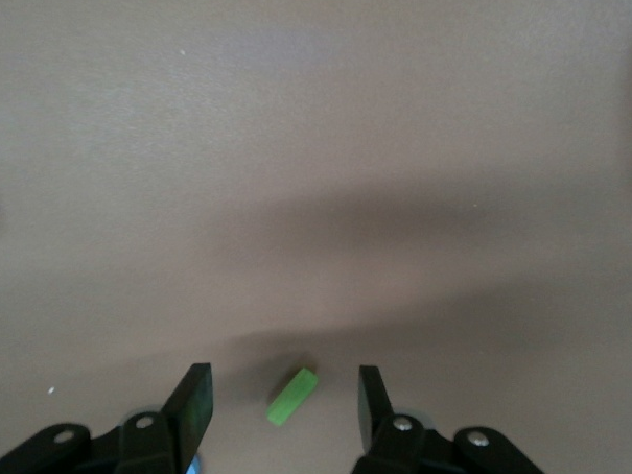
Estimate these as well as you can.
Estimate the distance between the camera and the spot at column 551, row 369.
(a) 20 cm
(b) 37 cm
a
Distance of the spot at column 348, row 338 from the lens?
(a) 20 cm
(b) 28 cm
a
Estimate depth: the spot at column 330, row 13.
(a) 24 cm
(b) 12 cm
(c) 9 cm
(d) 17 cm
d
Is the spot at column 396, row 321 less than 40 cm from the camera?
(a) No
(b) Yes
b
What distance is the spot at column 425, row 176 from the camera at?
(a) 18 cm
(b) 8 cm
a
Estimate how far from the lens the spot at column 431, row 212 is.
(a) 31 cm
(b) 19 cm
b
